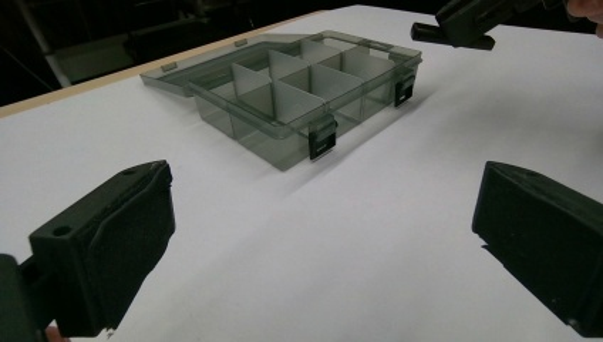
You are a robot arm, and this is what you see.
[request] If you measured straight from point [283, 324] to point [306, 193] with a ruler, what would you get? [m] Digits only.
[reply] 0.093
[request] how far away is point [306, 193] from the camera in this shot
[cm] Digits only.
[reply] 21.8
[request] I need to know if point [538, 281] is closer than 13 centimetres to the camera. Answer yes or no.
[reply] Yes
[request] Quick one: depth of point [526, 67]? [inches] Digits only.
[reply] 15.3
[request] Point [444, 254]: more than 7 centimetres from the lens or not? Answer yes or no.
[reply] Yes
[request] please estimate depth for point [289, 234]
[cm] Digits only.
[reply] 19.0
